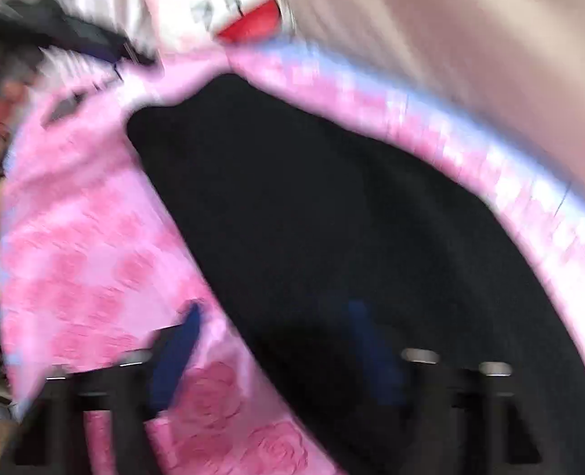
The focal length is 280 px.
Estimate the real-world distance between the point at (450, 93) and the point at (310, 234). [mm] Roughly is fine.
372 mm
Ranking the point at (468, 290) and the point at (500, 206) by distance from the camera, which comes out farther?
the point at (500, 206)
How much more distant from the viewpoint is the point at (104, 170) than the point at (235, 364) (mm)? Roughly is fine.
104 mm
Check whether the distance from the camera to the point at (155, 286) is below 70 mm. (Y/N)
N
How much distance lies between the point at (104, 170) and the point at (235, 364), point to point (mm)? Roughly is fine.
246 mm
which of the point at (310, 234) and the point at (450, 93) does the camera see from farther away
the point at (450, 93)
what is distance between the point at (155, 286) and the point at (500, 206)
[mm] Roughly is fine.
340 mm
